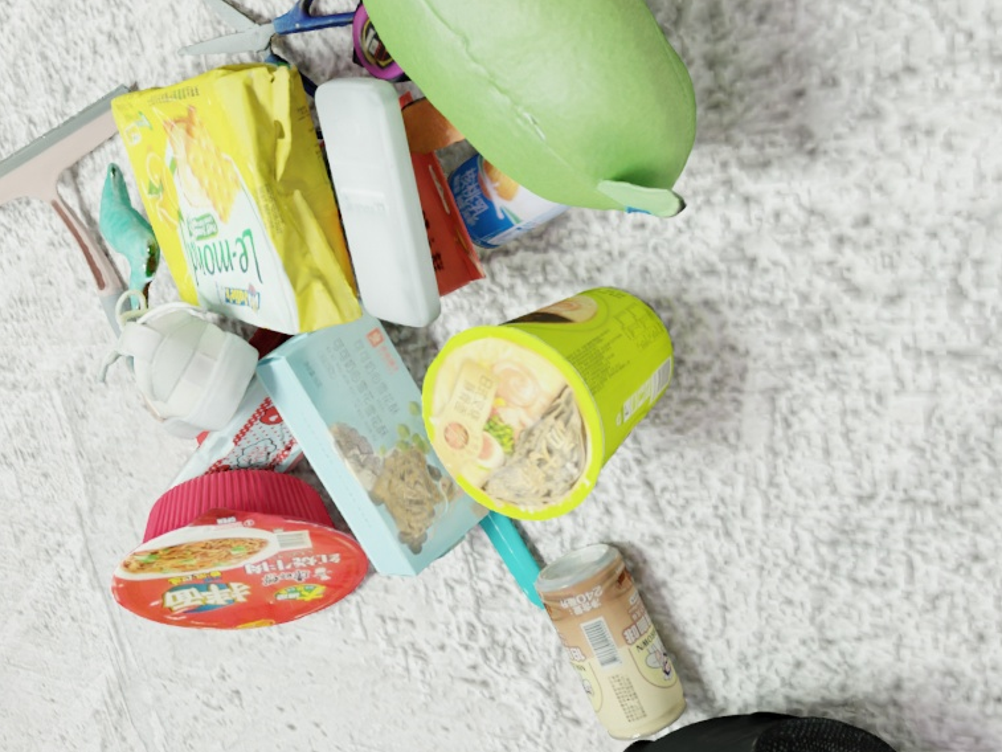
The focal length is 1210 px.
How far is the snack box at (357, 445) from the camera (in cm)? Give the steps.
Endpoints: (308, 333), (441, 557)
Actual span ≈ 17.2 cm
Span in the image = √((441 − 308)² + (557 − 333)²) = 261 px
Distance from the camera = focal length × actual span ÷ span in the image = 1210 × 17.2 ÷ 261 = 79.7 cm
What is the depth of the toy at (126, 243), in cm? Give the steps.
Endpoints: (111, 163), (145, 307)
Actual span ≈ 11.0 cm
Span in the image = √((145 − 111)² + (307 − 163)²) = 148 px
Distance from the camera = focal length × actual span ÷ span in the image = 1210 × 11.0 ÷ 148 = 89.9 cm
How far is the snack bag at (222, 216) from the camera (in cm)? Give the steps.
Endpoints: (214, 68), (289, 334)
Actual span ≈ 17.7 cm
Span in the image = √((289 − 214)² + (334 − 68)²) = 276 px
Distance from the camera = focal length × actual span ÷ span in the image = 1210 × 17.7 ÷ 276 = 77.6 cm
